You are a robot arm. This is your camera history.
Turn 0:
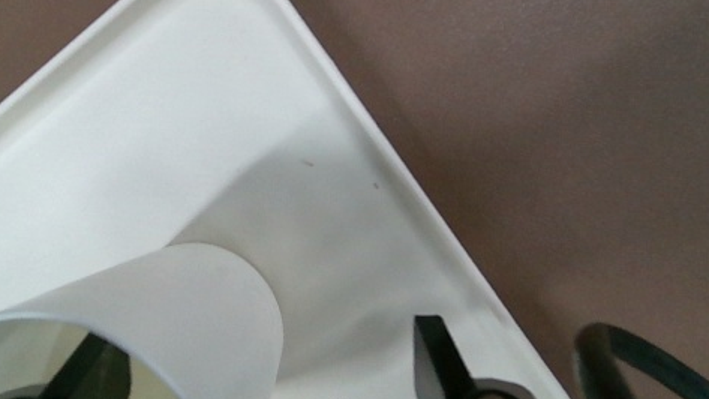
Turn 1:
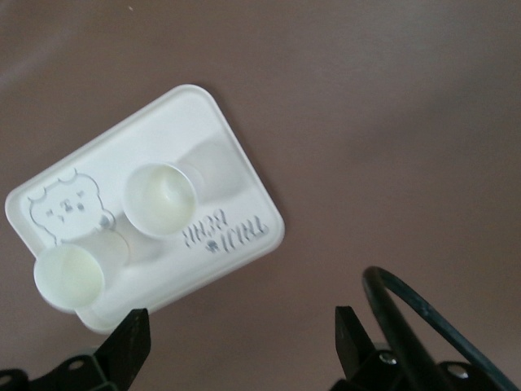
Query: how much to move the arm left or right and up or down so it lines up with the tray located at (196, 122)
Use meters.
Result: Move 0.064 m left and 0.122 m up to align with the tray located at (196, 122).
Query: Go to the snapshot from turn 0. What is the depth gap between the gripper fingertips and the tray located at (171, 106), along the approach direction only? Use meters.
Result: Approximately 0.037 m.
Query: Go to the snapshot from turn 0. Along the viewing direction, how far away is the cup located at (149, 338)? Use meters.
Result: Somewhere near 0.124 m.
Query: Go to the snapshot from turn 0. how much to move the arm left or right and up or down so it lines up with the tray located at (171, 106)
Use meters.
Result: It needs 0.034 m left and 0.061 m up.
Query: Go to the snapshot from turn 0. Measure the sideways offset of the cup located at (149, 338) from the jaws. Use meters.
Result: My estimate is 0.024 m left.
